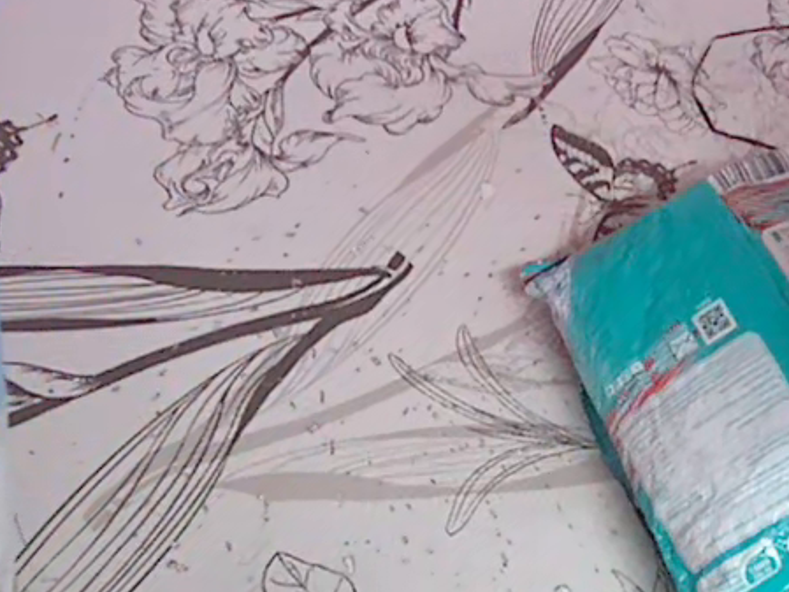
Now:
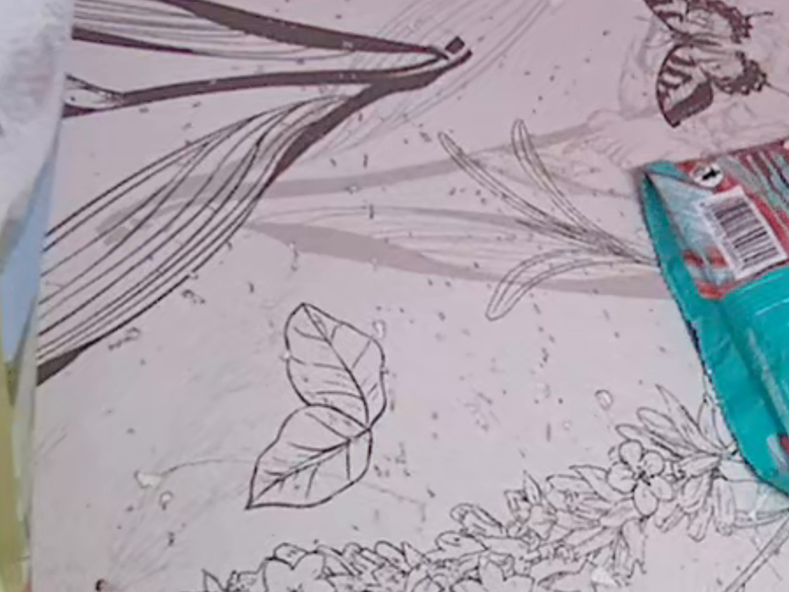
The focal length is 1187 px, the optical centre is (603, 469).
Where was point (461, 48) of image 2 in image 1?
[402, 262]
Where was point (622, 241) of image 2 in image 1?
[569, 429]
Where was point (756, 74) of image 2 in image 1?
hidden
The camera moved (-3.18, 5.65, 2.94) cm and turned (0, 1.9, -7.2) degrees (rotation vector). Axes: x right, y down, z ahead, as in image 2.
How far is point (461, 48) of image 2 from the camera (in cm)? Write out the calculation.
In image 1: (402, 262)
Lens distortion: small, but non-square pixels can throw off triangulation
Depth by eye: about 42.4 cm
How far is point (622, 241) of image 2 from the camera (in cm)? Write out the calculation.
In image 1: (569, 429)
Lens distortion: small, but non-square pixels can throw off triangulation
Depth by eye: about 40.4 cm
